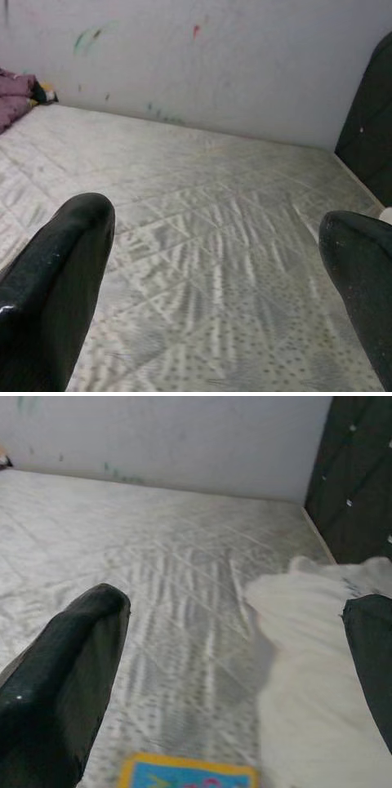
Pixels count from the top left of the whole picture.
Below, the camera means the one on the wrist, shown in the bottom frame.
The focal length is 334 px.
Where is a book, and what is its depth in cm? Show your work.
Pixel: (189, 776)
Endpoints: (121, 770), (255, 770)
Span in pixels = 255 - 121 = 134 px
True span ≈ 19.3 cm
Depth = focal length * true span / span in pixels = 334 * 19.3 / 134 = 48.1 cm
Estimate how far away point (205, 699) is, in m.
0.575
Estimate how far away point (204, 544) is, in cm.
103.6
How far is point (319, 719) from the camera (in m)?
0.413
